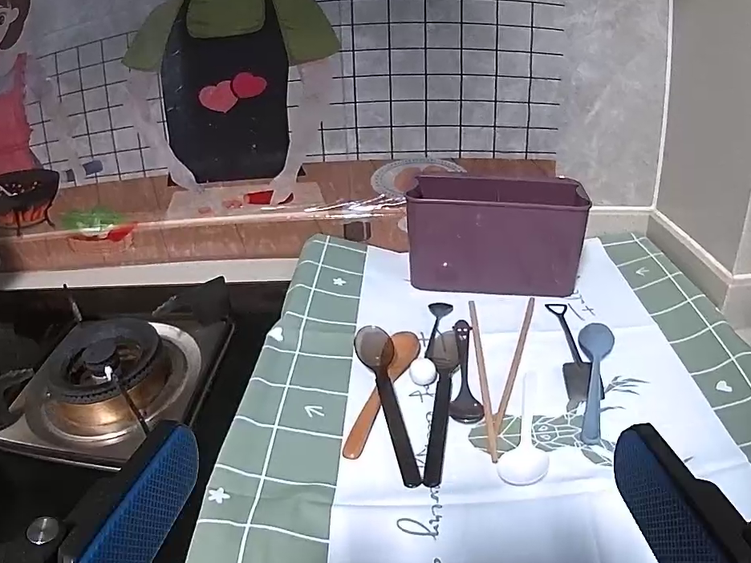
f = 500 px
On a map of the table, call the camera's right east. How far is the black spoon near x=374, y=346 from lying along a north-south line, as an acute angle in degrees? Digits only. 13
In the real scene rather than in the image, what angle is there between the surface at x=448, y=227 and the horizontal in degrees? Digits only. 86
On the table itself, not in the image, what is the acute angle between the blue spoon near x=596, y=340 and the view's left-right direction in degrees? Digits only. 71
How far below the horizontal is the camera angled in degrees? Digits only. 28
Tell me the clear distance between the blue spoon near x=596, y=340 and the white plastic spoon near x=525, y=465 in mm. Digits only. 31
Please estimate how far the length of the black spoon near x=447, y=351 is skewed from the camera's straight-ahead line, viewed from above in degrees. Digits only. 15
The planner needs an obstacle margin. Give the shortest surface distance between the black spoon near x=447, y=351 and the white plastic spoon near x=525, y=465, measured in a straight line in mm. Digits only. 37
